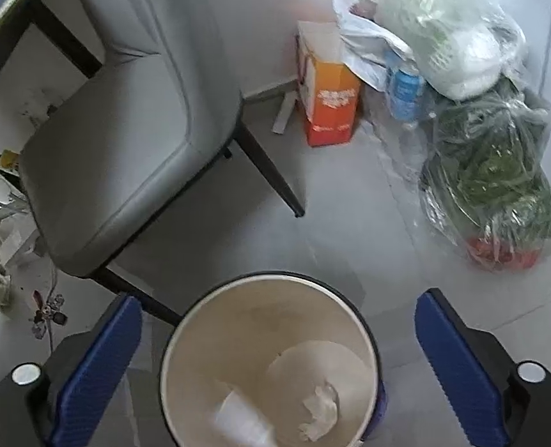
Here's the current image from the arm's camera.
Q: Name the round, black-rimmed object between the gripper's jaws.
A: It is an open bin with a pale interior.
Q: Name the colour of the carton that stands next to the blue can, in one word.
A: Orange
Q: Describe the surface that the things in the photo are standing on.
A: They are standing on a grey tiled floor.
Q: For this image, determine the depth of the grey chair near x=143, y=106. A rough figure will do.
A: 25 inches.
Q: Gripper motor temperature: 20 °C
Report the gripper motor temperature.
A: 20 °C
